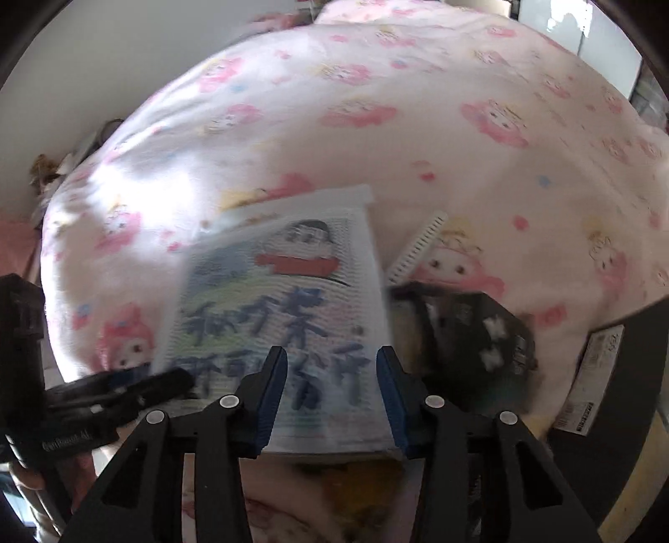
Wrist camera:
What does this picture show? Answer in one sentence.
It shows a black gripper in front of a plastic-wrapped packet with blue lettering and a dark package, both on a pink cartoon-print cloth.

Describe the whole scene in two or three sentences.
A pale pink cloth printed with pink cartoon characters fills most of the view, and a plastic-wrapped packet with blue Chinese characters and a cartoon face lies on it. A dark package and a thin ridged white strip are beside the packet. Black gripper fingers reach in from the bottom, and another black gripper is at the left edge.

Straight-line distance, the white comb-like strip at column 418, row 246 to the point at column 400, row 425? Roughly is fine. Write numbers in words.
Fifteen centimetres

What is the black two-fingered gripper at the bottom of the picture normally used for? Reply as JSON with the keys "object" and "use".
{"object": "two-fingered gripper", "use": "grasping and moving objects"}

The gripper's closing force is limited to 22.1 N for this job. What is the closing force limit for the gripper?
22.1 N

